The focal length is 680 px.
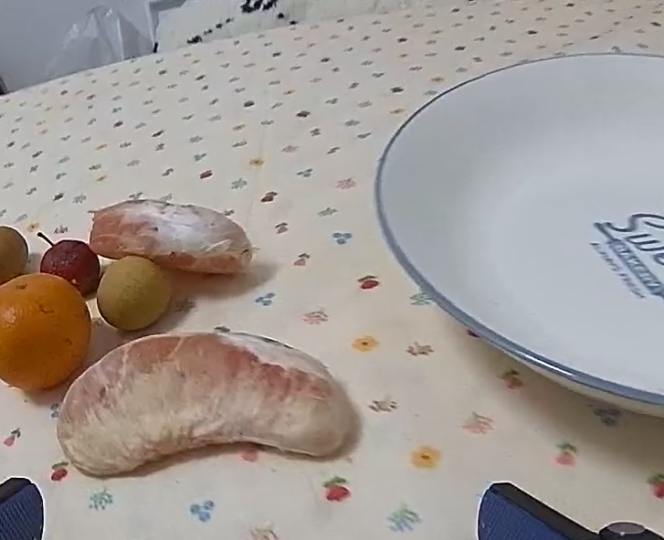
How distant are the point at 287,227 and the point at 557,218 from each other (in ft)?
0.358

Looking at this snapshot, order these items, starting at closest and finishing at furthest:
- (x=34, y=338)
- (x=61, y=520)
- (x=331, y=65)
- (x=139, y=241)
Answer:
(x=61, y=520) < (x=34, y=338) < (x=139, y=241) < (x=331, y=65)

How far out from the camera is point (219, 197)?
1.019 ft

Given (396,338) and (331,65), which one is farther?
(331,65)

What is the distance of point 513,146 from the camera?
270mm

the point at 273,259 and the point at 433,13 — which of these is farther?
the point at 433,13

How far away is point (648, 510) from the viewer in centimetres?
15.4

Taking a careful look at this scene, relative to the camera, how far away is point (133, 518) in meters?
0.178

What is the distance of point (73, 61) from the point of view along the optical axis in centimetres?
149.1

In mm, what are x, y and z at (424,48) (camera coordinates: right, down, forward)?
(62, -143, 426)

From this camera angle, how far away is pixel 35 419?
215 mm

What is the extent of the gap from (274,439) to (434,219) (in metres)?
0.093

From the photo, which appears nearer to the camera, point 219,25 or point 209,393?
point 209,393

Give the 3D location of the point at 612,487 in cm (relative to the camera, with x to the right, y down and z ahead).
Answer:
(7.5, 5.5, 16.1)

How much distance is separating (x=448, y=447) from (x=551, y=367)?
0.153 feet

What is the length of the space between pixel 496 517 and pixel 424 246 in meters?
0.104

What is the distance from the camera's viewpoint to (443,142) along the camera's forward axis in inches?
10.10

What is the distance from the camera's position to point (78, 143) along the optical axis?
0.407 metres

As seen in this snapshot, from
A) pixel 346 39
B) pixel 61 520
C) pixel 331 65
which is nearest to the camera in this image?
pixel 61 520

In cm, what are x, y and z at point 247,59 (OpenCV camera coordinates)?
(-5.7, -15.0, 46.6)

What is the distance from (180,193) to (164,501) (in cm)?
17.6

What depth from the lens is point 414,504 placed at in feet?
0.555

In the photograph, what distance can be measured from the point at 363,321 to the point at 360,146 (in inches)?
4.81
